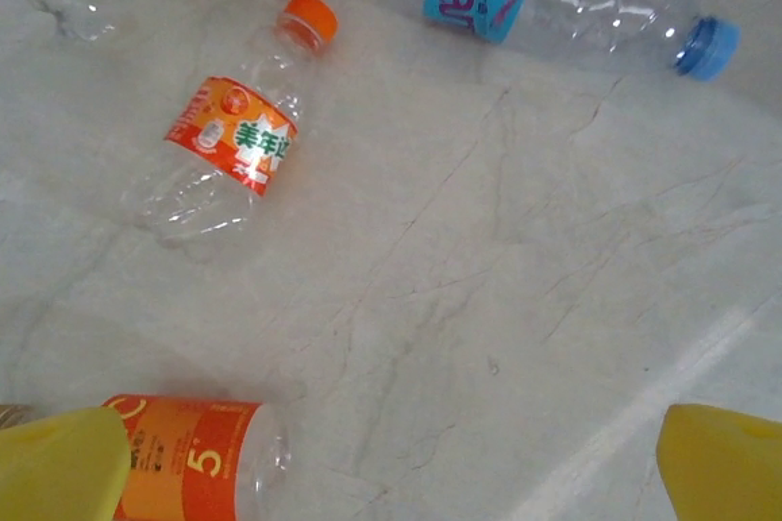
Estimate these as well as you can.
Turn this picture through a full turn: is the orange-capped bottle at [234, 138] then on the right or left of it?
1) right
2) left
2)
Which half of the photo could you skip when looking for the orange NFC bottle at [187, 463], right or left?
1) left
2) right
2)
